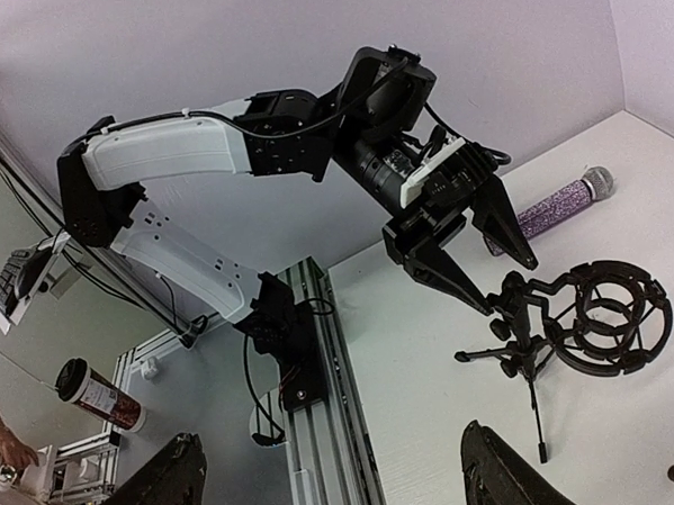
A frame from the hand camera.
closer to camera: the spot at pixel <11, 153> or the spot at pixel <360, 71>?
Answer:
spot at pixel <360, 71>
Tell me how far it is between the spot at pixel <260, 196> and the spot at pixel <11, 153>. Answer in mm. Number only.
Answer:
461
Where along the depth axis is the spot at pixel <330, 114>, counting from the camera, in mm? Number only.
Answer:
308
Work out how far the spot at pixel <188, 388> is from the camera's viewpoint. Answer in mm. Number only.
Answer:
679
